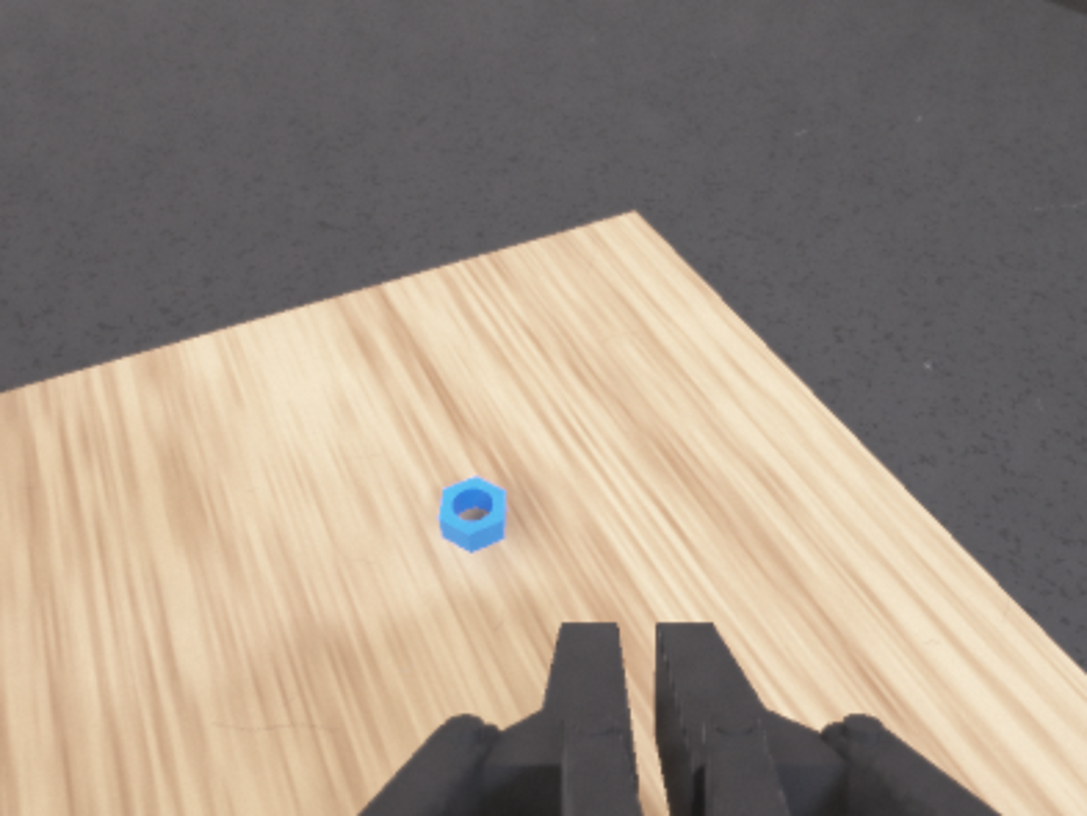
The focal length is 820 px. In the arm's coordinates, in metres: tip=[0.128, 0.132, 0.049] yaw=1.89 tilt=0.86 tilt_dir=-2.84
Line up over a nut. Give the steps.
Nut: pixel (474, 499)
Where the gripper would land if lowered vertically: (619, 776)
Error right in the picture: about -0.036 m
Error up in the picture: about 0.070 m
Picture right, in the arm's axes = (cos(yaw), sin(yaw)) = (cos(1.89), sin(1.89)) = (-0.314, 0.949)
Picture up, in the arm's axes = (-sin(yaw), cos(yaw)) = (-0.949, -0.314)
Move = error right * picture right + error up * picture up = -0.036 * (-0.314, 0.949) + 0.070 * (-0.949, -0.314) = (-0.055, -0.056) m
New position = tip + move = (0.128, 0.132) + (-0.055, -0.056) = (0.073, 0.076) m
Length of the move = sqrt((-0.055)^2 + (-0.056)^2) = 0.078 m
Lined up to begin with (within 0.02 m)? 0.078 >= 0.02, so no
